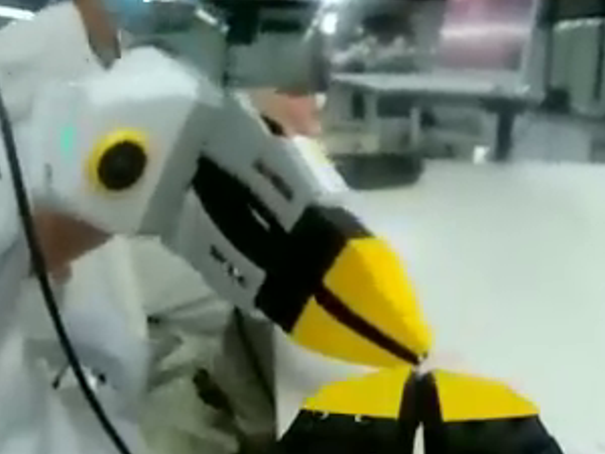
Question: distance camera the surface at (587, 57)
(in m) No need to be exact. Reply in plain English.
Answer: The surface at (587, 57) lies at roughly 3.2 m from the camera.

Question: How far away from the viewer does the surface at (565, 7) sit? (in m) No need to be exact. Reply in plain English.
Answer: The surface at (565, 7) appears at a camera distance of 3.3 m.

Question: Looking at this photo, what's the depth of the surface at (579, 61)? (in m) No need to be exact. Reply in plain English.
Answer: Relative to the camera, the surface at (579, 61) sits at a depth of 3.3 m.

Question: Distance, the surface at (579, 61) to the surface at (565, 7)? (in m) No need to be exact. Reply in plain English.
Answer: The actual distance between the surface at (579, 61) and the surface at (565, 7) is close to 0.6 m.

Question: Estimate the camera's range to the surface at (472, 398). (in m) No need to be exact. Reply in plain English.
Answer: The surface at (472, 398) is at a depth of 0.1 m.

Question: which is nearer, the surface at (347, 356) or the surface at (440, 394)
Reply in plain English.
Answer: Between the surface at (347, 356) and the surface at (440, 394), the one more in the foreground is the surface at (440, 394).

